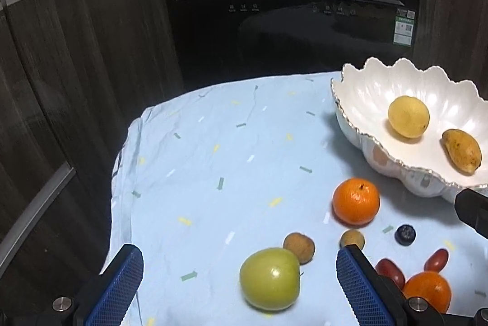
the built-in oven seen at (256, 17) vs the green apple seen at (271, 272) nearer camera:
green apple
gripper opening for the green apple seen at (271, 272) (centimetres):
4.2
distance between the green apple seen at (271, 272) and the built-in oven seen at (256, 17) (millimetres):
565
